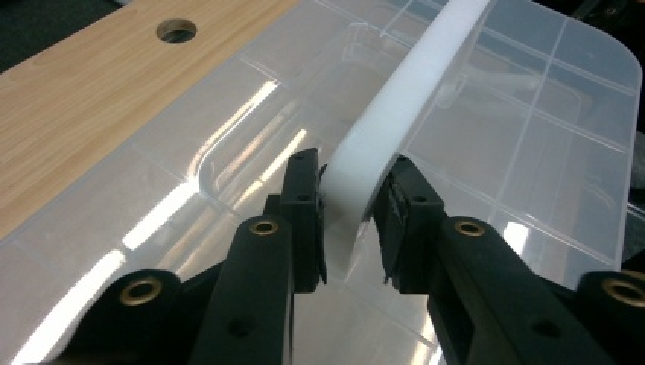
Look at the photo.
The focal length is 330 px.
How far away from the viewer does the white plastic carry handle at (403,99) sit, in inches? 4.3
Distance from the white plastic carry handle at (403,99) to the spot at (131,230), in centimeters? 27.0
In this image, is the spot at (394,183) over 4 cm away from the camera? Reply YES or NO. YES
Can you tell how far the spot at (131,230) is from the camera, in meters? 0.286
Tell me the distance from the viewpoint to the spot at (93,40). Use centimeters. 39.3
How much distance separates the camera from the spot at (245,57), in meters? 0.409
